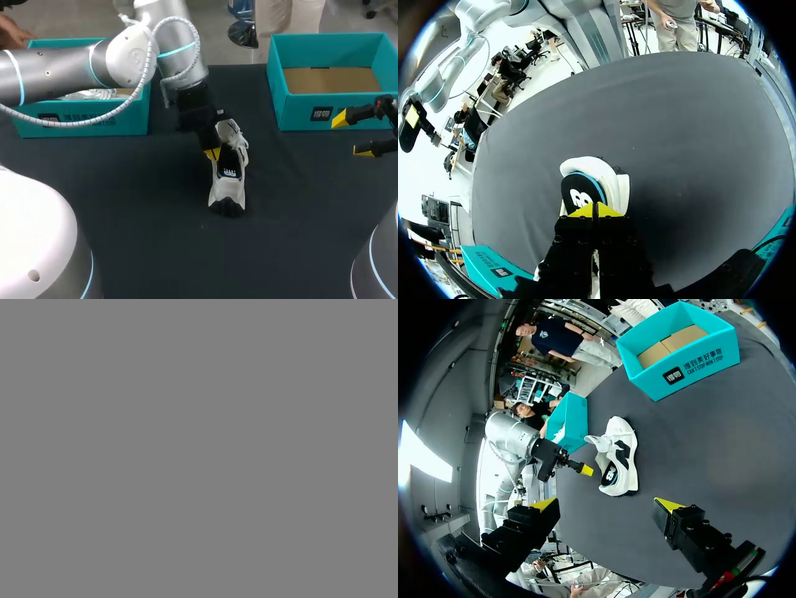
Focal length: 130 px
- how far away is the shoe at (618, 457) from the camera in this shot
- 0.41 m
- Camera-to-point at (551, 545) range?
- 1.69 m
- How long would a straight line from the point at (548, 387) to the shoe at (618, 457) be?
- 3.75 m
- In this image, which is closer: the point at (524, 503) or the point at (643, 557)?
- The point at (643, 557)
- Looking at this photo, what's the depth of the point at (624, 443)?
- 0.43 m
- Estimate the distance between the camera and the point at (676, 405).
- 0.35 m
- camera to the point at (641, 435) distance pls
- 0.44 m
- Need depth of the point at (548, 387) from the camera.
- 3.15 m
